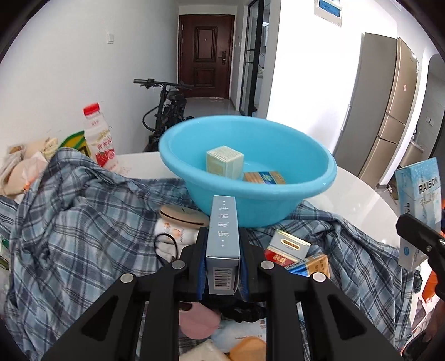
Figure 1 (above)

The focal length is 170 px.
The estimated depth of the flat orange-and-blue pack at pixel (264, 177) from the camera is 355 mm.
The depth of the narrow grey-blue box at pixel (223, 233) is 101 mm.
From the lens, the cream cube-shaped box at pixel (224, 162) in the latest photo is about 328 mm away.
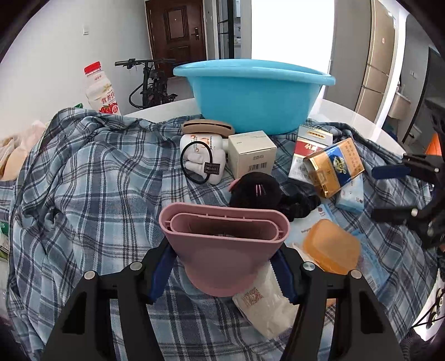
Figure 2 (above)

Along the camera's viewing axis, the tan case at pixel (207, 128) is 221 mm out.
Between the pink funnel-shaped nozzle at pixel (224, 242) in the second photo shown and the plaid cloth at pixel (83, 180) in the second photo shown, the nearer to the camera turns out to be the pink funnel-shaped nozzle.
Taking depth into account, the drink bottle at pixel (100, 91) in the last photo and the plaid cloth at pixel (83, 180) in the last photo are 224 mm apart.
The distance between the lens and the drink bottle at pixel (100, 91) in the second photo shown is 252 mm.
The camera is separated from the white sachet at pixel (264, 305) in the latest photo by 109 mm.
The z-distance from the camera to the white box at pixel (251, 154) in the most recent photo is 192 mm.
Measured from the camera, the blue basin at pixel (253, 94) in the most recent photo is 198 mm away.
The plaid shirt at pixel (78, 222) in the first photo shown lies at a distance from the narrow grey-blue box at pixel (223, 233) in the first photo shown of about 241 mm.
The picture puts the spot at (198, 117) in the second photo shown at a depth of 344 mm.
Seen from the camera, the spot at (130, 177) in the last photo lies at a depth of 209 mm.
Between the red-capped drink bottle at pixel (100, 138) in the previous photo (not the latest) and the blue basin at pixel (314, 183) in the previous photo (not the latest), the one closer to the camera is the blue basin.
